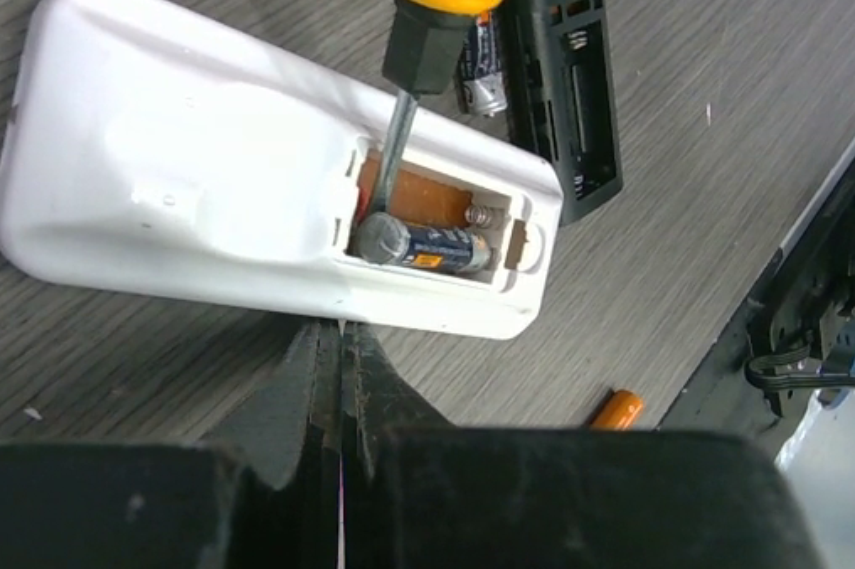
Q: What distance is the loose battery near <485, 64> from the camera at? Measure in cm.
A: Roughly 16.8 cm.
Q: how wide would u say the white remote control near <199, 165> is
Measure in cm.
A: Around 4.7 cm, I'd say.
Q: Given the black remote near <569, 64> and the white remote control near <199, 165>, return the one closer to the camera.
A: The white remote control is closer.
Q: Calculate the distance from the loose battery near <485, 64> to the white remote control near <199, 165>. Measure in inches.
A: The distance is about 3.5 in.
